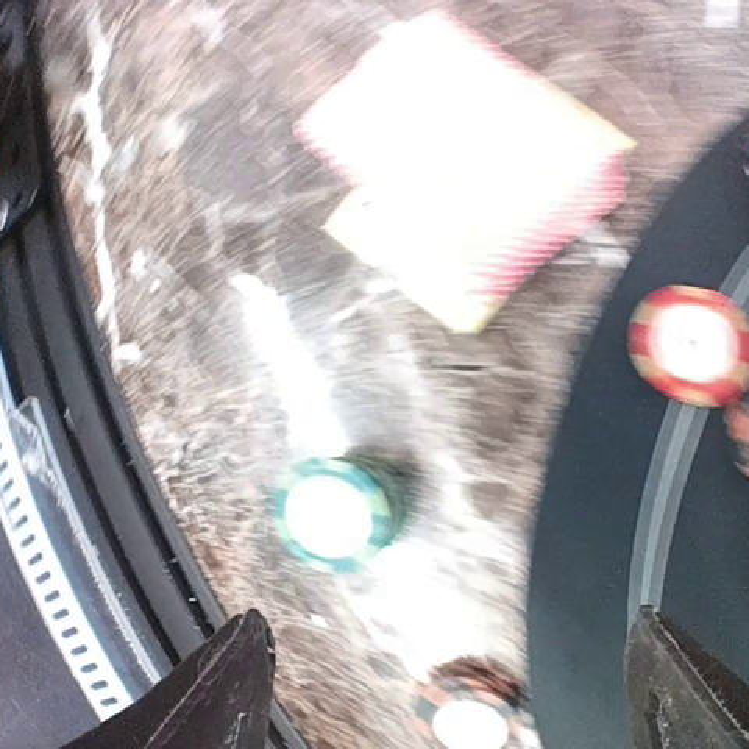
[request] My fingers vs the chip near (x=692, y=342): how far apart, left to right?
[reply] 8.4 cm right.
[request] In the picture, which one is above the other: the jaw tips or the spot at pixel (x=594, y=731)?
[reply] The jaw tips.
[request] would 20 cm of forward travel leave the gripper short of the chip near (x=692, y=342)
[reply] No.
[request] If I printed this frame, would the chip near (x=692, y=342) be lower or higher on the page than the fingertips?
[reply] Higher.
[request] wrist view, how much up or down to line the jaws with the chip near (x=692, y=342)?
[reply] 2.3 cm up.
